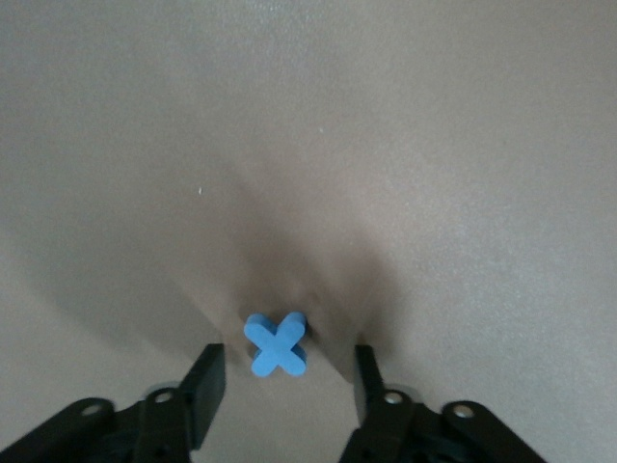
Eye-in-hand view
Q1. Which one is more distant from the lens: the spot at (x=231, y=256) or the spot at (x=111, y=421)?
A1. The spot at (x=231, y=256).

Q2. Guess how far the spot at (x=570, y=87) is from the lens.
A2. 12.4 centimeters.

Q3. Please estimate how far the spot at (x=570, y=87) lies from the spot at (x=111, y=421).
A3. 17.8 centimeters.

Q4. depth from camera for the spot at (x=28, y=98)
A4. 13.7 centimeters.

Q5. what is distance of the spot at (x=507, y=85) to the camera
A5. 12.5 centimeters.

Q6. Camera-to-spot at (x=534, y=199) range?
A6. 13.3 centimeters.

